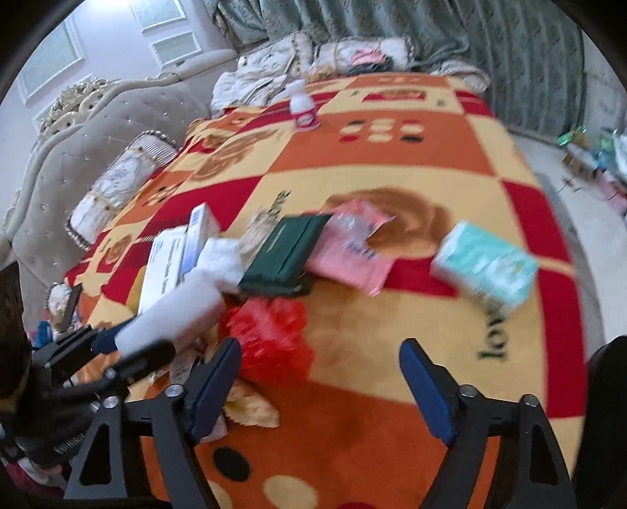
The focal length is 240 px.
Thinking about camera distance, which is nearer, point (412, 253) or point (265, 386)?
point (265, 386)

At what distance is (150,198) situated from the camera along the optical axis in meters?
0.62

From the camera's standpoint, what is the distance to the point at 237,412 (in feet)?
0.49

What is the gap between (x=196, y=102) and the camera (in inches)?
44.60

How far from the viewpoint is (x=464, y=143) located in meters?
0.28

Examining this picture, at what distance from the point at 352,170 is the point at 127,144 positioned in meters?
1.23

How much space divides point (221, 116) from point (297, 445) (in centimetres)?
143.1

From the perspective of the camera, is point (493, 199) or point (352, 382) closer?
point (352, 382)

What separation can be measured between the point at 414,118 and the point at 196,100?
1.52 m

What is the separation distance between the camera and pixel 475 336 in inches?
5.62

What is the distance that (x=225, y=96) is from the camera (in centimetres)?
119.5

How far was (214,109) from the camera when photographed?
1137 mm

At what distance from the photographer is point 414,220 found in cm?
21.6

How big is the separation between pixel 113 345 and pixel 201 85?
1.85 m

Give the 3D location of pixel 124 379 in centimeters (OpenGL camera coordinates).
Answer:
(-11.3, -6.0, -10.0)

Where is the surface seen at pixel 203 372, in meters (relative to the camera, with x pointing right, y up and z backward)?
(-0.044, -0.037, -0.083)

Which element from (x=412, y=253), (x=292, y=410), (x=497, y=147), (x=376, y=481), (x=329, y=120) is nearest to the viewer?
(x=376, y=481)

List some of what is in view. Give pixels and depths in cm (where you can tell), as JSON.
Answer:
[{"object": "headboard", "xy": [98, 129]}, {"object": "crumpled red plastic bag", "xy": [269, 332], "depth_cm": 12.8}, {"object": "pink wrapper", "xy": [349, 250], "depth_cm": 19.1}, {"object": "tissue pack", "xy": [486, 270], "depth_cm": 13.8}]
